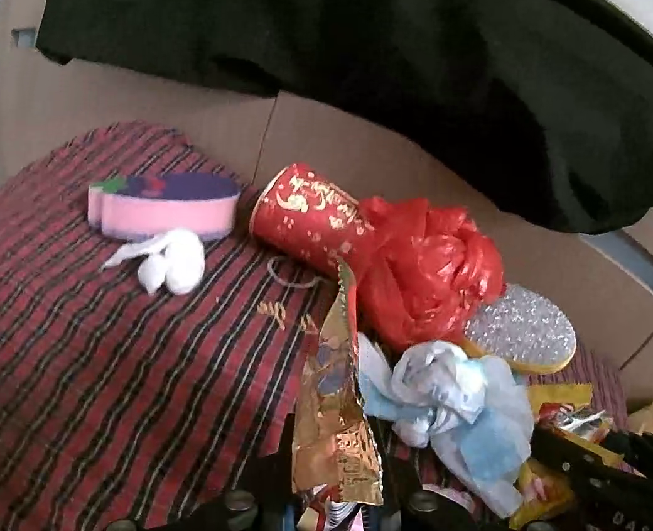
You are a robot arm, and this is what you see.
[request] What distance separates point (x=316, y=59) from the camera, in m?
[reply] It's 0.280 m away.
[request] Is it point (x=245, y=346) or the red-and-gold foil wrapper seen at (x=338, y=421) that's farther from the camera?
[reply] Point (x=245, y=346) is farther.
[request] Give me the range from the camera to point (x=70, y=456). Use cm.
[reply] 12.2 cm from the camera.
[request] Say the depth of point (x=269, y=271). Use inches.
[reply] It's roughly 10.4 in from the lens.
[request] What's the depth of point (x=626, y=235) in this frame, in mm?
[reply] I'd say 274 mm.
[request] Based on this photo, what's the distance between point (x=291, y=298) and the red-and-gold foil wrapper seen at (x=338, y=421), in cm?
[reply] About 17.6 cm apart.
